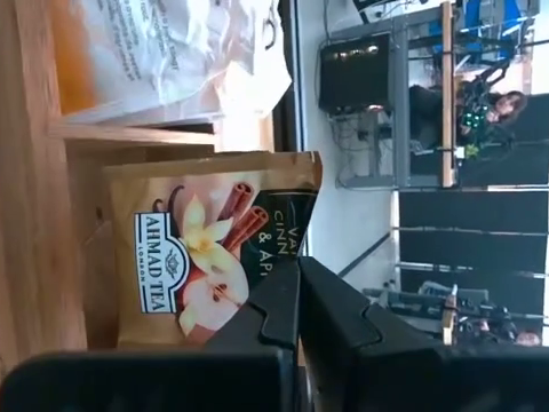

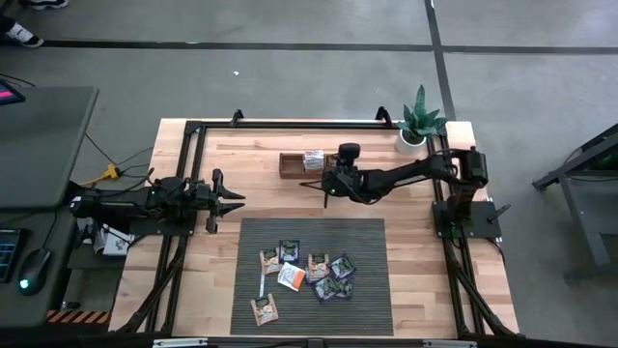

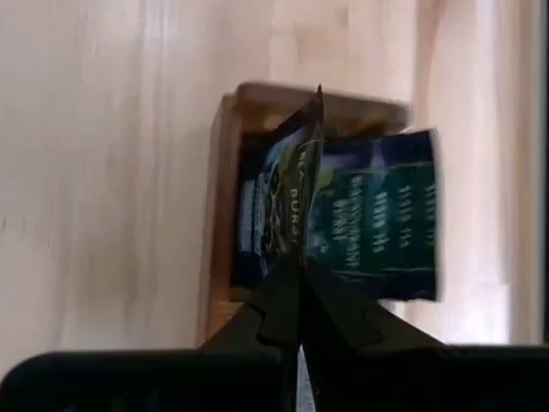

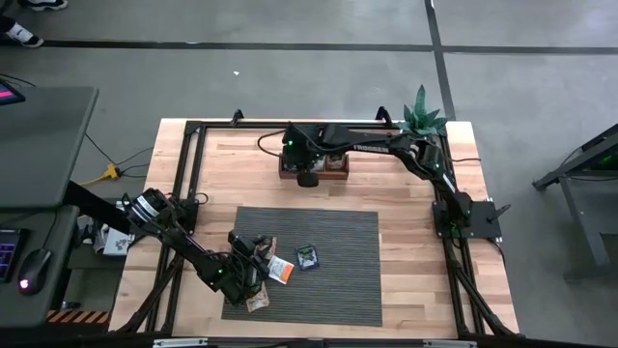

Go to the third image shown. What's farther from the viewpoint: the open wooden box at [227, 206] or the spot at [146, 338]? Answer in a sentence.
Between the open wooden box at [227, 206] and the spot at [146, 338], the object deeper in the scene is the spot at [146, 338].
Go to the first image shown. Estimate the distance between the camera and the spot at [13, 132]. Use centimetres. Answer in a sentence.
The camera is separated from the spot at [13, 132] by 9.4 cm.
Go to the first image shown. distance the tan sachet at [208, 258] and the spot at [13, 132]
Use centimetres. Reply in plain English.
Straight-line distance, the tan sachet at [208, 258] to the spot at [13, 132]: 6.3 cm.
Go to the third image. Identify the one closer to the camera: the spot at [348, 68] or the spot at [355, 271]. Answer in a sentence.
Of the spot at [348, 68] and the spot at [355, 271], nearest the camera position is the spot at [355, 271].
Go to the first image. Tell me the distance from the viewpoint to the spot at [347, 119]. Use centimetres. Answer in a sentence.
The photo places the spot at [347, 119] at a depth of 276.9 cm.
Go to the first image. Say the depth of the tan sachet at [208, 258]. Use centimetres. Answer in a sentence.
The camera is separated from the tan sachet at [208, 258] by 11.7 cm.
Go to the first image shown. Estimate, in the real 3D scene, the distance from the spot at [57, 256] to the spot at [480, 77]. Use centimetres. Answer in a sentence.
The distance from the spot at [57, 256] to the spot at [480, 77] is 336.0 cm.
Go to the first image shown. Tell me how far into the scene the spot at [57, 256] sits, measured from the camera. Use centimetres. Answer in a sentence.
Along the camera's viewing axis, the spot at [57, 256] is 9.6 cm out.
